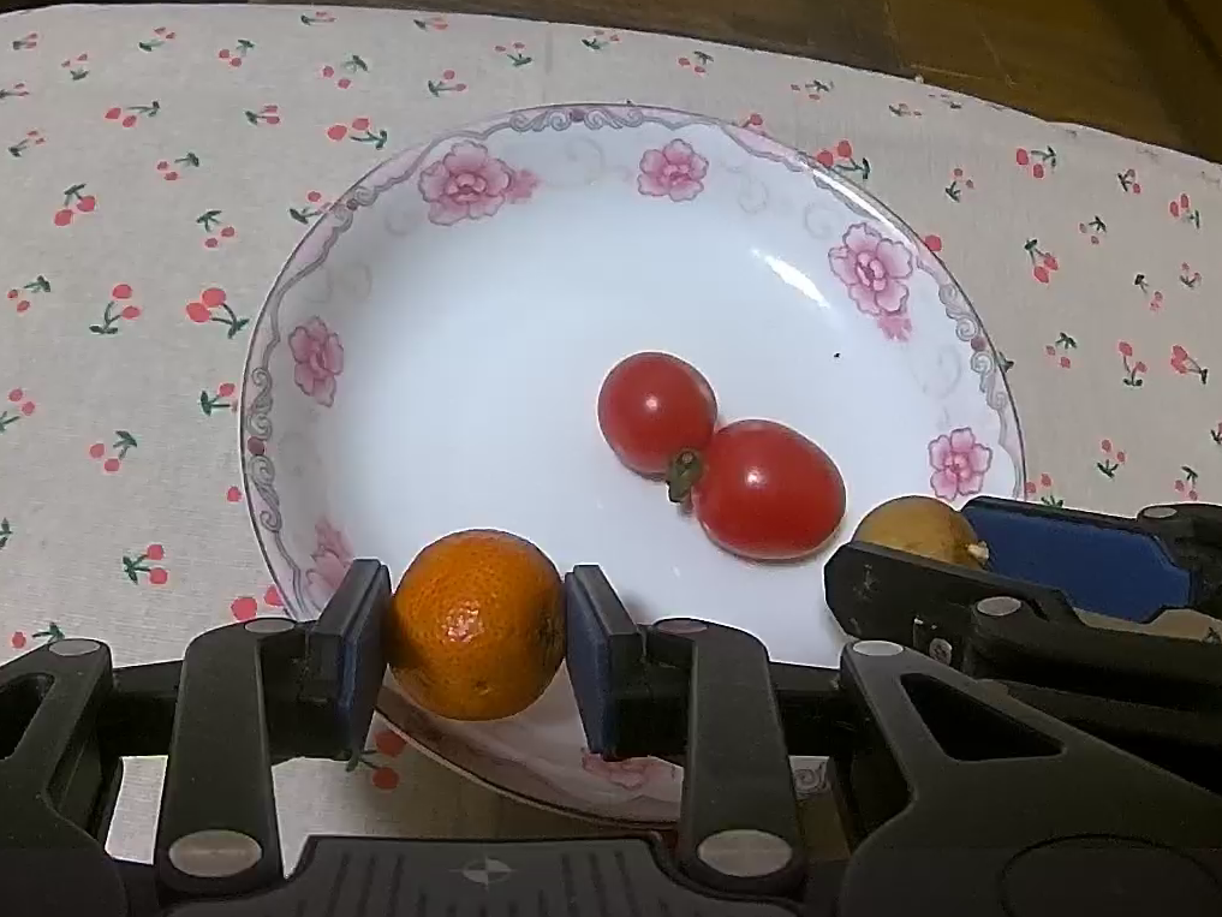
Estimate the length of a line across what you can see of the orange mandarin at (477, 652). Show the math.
True span ≈ 3.2 cm
Opposite edges: (477, 529), (477, 721)
Span in pixels = 721 − 529 = 192 px
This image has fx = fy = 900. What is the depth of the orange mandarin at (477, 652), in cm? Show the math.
Depth = focal length × true span ÷ span in pixels = 900 × 3.2 ÷ 192 = 15.0 cm
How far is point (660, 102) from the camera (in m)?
0.282
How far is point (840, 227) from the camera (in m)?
0.235
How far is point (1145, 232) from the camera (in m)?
0.274
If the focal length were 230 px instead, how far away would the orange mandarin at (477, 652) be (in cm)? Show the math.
Depth = focal length × true span ÷ span in pixels = 230 × 3.2 ÷ 192 = 3.8 cm
